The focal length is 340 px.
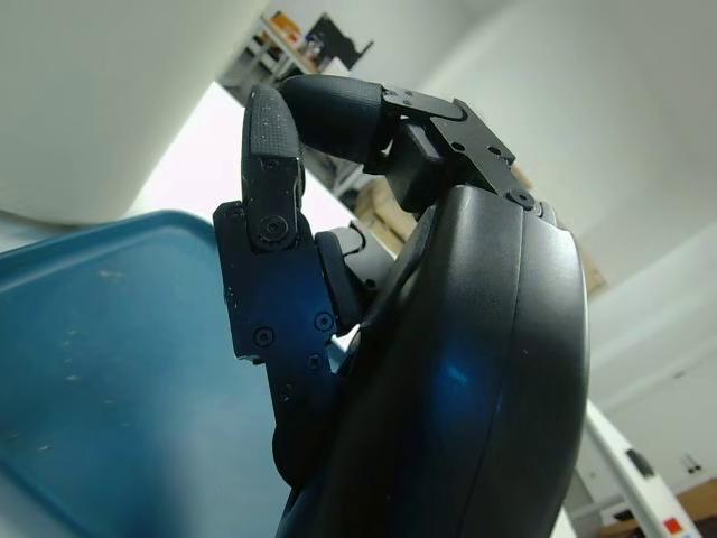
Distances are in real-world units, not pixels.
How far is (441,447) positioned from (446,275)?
0.027 meters

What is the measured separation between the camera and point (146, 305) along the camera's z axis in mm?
172

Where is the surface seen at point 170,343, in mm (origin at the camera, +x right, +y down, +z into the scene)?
(-89, 40, 170)

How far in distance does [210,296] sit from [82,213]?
78 mm

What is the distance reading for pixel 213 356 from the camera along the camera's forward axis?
18.3cm

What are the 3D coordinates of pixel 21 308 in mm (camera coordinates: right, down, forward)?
(-129, 18, 131)

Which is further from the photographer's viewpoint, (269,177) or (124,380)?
(124,380)

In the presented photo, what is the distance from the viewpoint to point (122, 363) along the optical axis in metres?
0.146

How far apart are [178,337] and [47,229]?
0.083 metres

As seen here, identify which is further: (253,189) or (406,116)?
(406,116)

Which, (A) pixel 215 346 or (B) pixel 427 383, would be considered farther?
(A) pixel 215 346

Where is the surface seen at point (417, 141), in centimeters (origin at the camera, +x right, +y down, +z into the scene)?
(2.0, -3.5, 9.6)

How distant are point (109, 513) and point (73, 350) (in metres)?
0.063

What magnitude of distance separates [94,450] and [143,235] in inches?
4.63

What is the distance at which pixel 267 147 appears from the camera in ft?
0.250

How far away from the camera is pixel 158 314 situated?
17.4 cm

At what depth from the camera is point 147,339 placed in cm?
16.2

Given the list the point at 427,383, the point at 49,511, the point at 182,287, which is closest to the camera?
the point at 427,383

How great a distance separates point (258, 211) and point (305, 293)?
21 millimetres

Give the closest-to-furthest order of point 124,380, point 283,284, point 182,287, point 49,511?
point 283,284 < point 49,511 < point 124,380 < point 182,287

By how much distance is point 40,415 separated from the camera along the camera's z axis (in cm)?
11.4

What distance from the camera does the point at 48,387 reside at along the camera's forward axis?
0.398 ft

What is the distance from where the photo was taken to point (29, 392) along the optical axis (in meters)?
0.116
